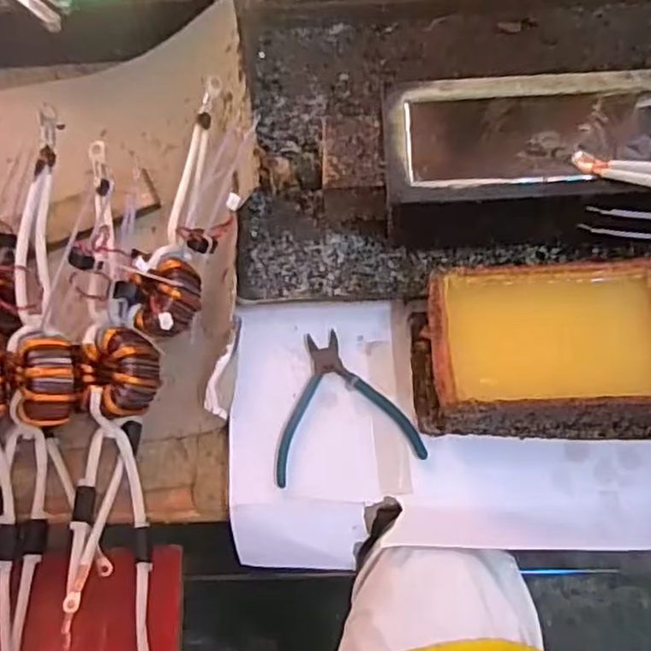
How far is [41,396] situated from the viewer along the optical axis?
0.570 metres

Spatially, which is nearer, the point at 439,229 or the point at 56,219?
the point at 439,229

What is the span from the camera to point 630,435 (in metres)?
0.558

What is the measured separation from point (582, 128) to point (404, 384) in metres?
0.279

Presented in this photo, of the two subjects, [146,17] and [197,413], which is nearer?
[197,413]

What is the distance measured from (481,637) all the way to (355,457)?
0.577 ft

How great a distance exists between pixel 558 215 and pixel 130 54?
0.550 m

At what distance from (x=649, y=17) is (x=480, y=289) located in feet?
1.492

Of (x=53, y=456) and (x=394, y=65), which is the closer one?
(x=53, y=456)

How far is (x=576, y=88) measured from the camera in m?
0.646

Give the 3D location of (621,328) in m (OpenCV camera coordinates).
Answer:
(0.244, 0.006, 0.553)

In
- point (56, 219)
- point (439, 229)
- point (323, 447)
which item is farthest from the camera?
point (56, 219)

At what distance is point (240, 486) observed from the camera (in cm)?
56.1

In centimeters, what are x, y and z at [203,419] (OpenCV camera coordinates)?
(-11.2, 9.0, 61.7)

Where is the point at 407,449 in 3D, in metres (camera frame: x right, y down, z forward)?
(0.070, 0.108, 0.564)

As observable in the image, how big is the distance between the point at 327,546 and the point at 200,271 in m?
0.290

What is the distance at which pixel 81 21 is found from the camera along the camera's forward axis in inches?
32.32

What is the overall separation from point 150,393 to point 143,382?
0.013 meters

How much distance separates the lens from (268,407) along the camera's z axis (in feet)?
1.943

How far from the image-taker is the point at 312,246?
68.0cm

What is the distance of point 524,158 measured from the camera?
24.21 inches

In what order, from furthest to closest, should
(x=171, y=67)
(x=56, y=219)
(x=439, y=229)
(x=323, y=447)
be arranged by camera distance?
(x=171, y=67) > (x=56, y=219) > (x=439, y=229) > (x=323, y=447)

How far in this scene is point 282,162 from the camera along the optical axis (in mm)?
674
